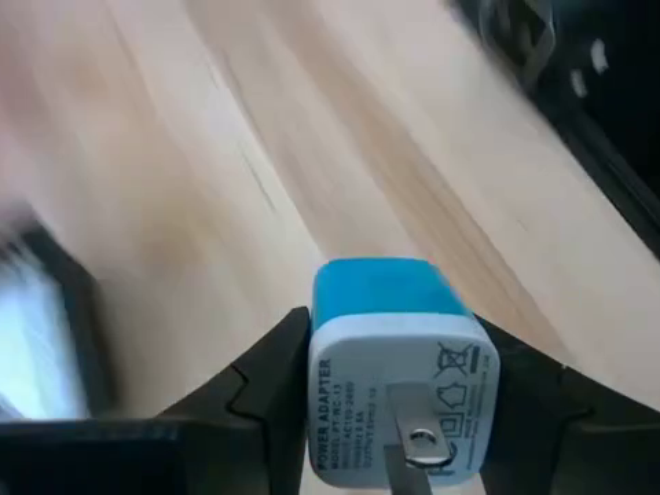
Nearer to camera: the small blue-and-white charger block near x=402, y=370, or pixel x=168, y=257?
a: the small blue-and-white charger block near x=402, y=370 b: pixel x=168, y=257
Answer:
a
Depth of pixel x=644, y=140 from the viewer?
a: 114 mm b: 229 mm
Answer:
b
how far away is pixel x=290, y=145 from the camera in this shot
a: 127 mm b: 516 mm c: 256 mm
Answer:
c
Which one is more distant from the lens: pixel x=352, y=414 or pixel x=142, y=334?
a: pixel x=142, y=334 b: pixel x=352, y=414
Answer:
a
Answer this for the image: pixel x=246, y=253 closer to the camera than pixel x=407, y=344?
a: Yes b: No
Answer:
b
